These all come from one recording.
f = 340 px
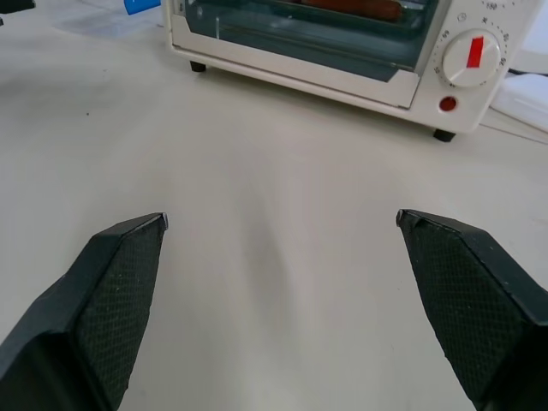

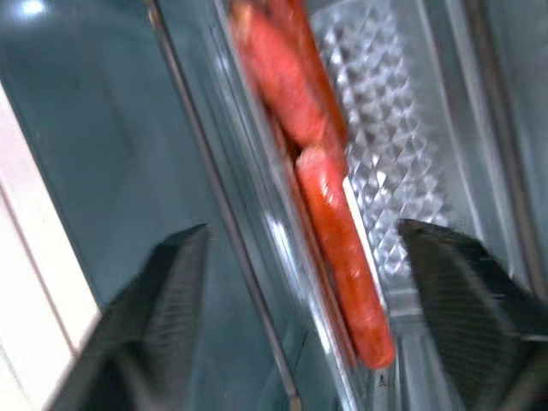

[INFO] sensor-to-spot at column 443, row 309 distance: 7.7 cm
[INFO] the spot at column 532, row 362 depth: 5.5 cm
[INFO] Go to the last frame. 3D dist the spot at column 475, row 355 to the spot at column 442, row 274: 1.8 cm
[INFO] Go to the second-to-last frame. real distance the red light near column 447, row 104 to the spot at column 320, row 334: 23.6 cm
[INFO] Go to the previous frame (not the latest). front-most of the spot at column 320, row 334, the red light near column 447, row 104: the spot at column 320, row 334
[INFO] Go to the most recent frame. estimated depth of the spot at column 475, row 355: 6.6 cm
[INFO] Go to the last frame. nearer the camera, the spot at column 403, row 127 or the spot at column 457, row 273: the spot at column 457, row 273
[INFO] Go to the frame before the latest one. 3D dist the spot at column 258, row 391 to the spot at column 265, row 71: 28.9 cm
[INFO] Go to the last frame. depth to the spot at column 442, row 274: 7.7 cm
